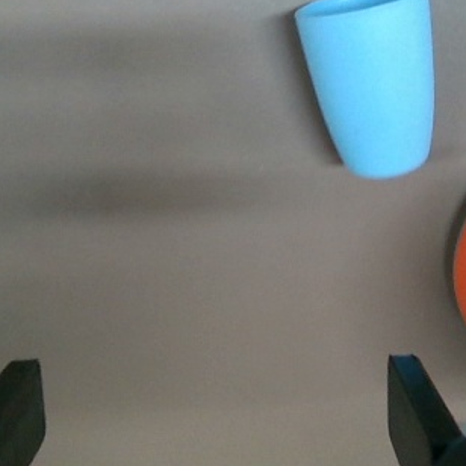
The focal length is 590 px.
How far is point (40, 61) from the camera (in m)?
0.373
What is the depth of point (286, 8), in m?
0.371
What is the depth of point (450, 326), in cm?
43.8
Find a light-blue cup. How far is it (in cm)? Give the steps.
Pixel: (366, 38)
Edges: (315, 89), (432, 76)
Size in the image = √((432 - 315)² + (89 - 76)²) = 118 px
True size ≈ 6.7 cm
Depth = focal length · true size / size in the image = 590 · 6.7 / 118 = 33.5 cm
